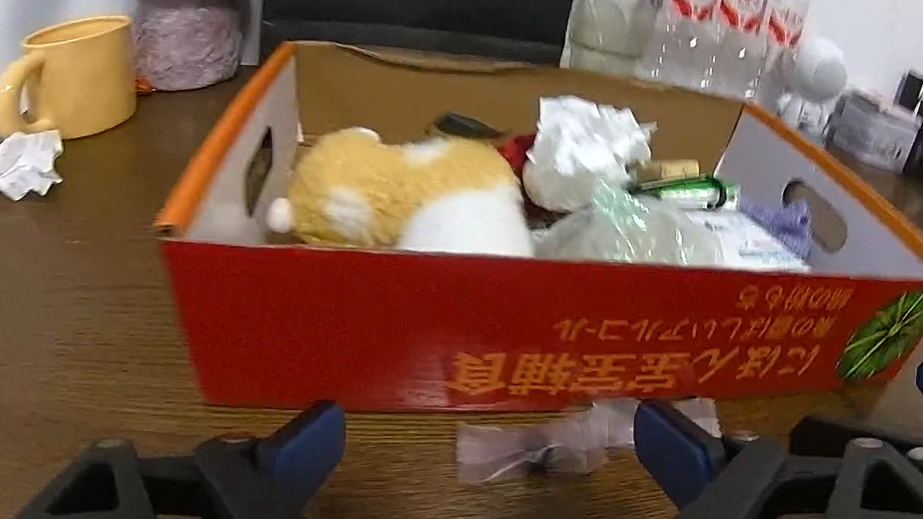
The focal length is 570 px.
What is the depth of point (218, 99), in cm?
42.0
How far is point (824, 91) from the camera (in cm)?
57.0
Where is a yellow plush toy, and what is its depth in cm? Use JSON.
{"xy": [437, 195], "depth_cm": 22.5}
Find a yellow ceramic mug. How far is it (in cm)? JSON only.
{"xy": [76, 68], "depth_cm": 30.6}
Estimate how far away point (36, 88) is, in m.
0.30
